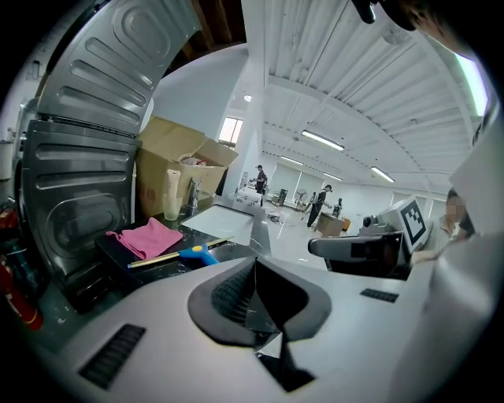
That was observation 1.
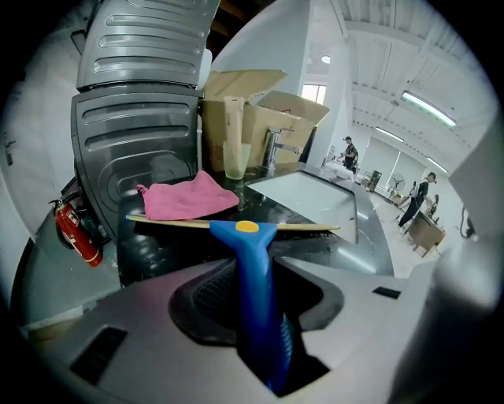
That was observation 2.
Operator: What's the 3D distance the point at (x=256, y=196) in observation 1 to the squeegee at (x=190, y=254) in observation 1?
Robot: approx 186 centimetres
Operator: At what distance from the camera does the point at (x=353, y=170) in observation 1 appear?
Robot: Looks like 353 centimetres.
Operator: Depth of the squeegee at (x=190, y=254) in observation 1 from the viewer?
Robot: About 27 centimetres from the camera.
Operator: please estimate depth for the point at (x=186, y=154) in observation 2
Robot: About 49 centimetres.
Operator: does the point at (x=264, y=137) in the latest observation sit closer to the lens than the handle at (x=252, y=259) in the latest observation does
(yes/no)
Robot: no
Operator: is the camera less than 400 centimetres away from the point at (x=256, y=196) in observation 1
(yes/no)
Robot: yes
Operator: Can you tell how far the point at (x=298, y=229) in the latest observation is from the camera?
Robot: Estimated at 18 centimetres.
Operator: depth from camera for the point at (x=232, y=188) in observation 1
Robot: I'd estimate 204 centimetres.
